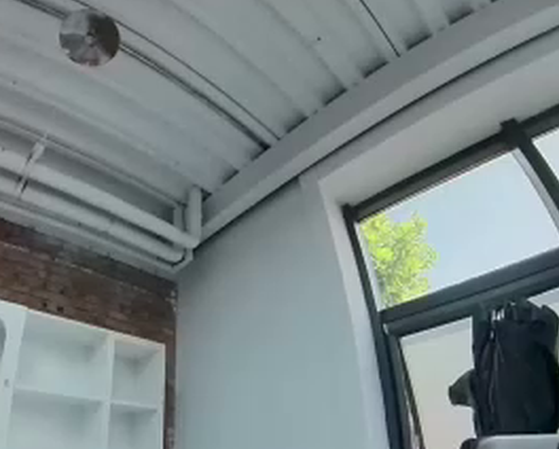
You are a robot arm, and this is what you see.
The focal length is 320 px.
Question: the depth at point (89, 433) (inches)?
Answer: Estimated at 37.7 inches.

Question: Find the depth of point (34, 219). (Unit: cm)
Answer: The camera is 144.9 centimetres from point (34, 219).

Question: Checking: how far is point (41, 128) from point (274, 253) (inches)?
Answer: They're about 55.1 inches apart.

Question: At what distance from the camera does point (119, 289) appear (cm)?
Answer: 172.3 centimetres from the camera.

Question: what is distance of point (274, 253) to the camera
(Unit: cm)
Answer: About 170.0 centimetres from the camera.

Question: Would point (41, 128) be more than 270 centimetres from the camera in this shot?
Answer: no

